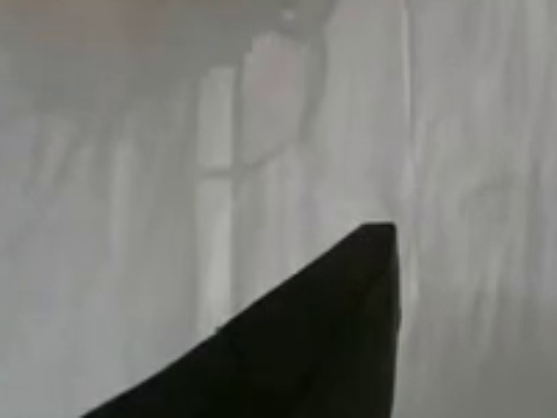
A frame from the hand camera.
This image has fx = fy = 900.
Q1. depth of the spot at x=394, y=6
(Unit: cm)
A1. 20.5 cm

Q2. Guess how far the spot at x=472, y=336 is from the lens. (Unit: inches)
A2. 7.5 in

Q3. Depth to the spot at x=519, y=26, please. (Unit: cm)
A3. 19.8 cm

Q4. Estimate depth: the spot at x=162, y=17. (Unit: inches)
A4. 8.5 in

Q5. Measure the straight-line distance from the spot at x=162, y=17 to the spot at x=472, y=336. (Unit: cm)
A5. 10.2 cm

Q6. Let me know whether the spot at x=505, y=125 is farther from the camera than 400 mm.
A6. No

